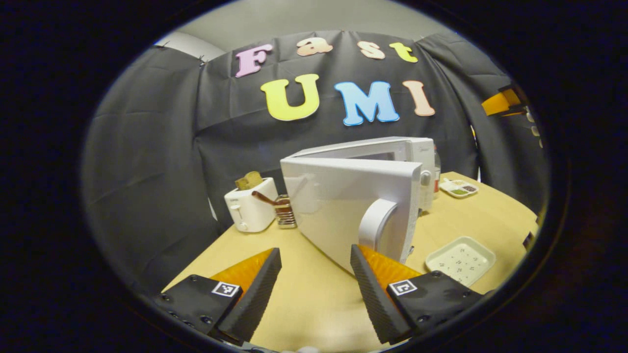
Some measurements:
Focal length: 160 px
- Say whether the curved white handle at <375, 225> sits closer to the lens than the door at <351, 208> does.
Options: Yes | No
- Yes
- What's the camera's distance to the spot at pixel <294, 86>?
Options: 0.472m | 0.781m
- 0.781m
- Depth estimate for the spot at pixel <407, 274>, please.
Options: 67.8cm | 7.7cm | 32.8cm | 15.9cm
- 7.7cm
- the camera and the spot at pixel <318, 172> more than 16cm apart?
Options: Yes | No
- Yes
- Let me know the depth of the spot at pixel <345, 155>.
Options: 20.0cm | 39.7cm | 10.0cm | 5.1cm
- 39.7cm
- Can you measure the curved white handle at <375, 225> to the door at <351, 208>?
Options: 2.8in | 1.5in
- 2.8in
